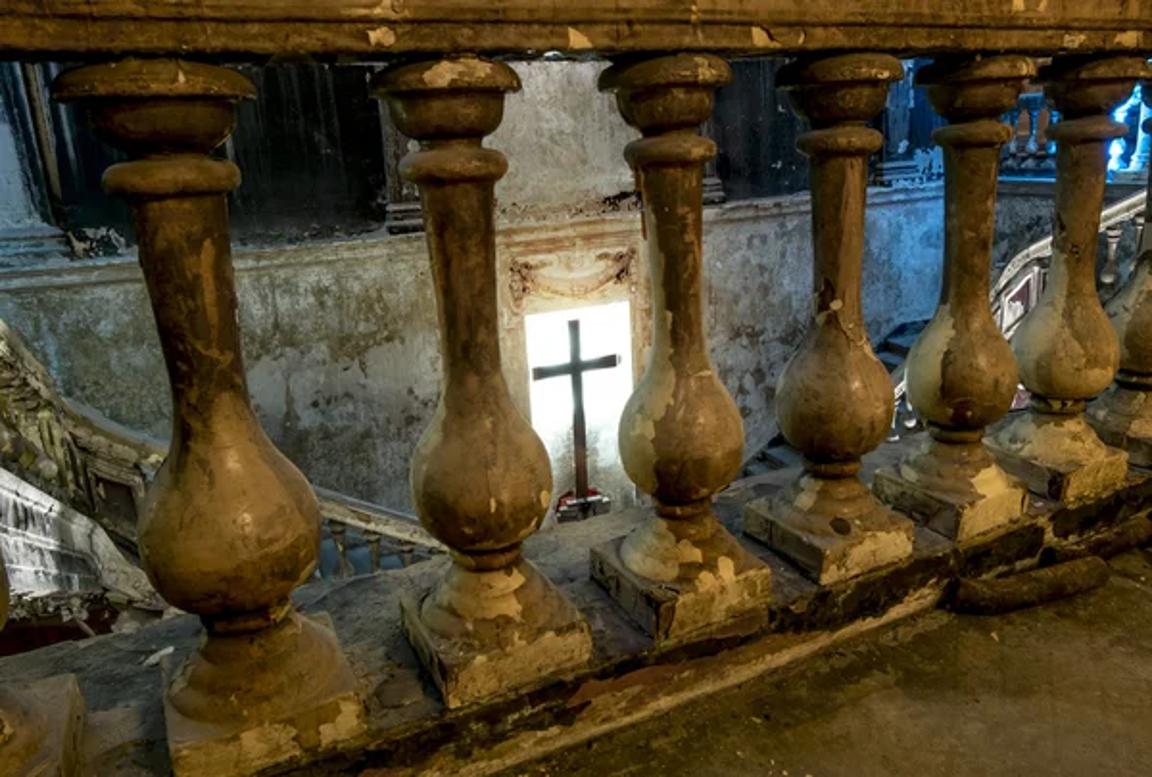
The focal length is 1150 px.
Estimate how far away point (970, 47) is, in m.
1.323
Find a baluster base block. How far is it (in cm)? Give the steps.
Pixel: (498, 639)
Opposite edges: (413, 647), (590, 632)
Span in pixels = sqrt((590 - 413)**2 + (647 - 632)**2) = 178 px
Actual span ~ 19.0 cm
Distance = focal length * actual span / span in pixels = 1150 * 19.0 / 178 = 122.8 cm
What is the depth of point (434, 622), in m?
1.247
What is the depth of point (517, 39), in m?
1.156
